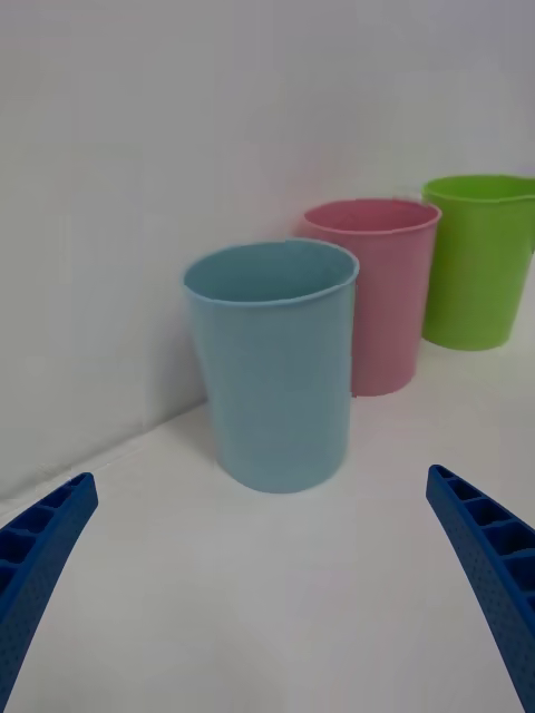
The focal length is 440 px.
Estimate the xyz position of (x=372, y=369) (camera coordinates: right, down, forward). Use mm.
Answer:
(139, 14, 568)

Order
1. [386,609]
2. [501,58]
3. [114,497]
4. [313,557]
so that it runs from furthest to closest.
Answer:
[501,58] → [114,497] → [313,557] → [386,609]

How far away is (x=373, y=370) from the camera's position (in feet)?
1.862

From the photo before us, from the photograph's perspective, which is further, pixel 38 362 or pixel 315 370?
pixel 38 362

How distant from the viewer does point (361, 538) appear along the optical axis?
0.412m

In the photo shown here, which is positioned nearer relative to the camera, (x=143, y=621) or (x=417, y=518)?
(x=143, y=621)

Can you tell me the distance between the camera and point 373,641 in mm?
332

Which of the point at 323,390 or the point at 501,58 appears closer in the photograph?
the point at 323,390

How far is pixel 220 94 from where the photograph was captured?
45.4 centimetres

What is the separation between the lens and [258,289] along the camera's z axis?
487 millimetres

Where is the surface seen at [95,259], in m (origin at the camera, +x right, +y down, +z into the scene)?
(-0.173, -0.101, 0.443)

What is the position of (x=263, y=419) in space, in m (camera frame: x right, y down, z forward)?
(-0.002, 0.056, 0.402)

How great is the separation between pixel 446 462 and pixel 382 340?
160 mm

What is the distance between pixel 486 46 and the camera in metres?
0.642

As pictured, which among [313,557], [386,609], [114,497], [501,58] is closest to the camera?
[386,609]

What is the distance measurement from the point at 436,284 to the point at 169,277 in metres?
0.383

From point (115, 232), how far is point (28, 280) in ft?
0.314

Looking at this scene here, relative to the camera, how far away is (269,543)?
41.6 centimetres

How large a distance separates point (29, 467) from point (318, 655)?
1.161ft

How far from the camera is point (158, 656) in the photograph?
34.0 centimetres

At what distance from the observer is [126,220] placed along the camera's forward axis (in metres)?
0.447

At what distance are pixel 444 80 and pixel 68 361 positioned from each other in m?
0.634

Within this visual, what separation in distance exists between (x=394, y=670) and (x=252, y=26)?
1.948ft
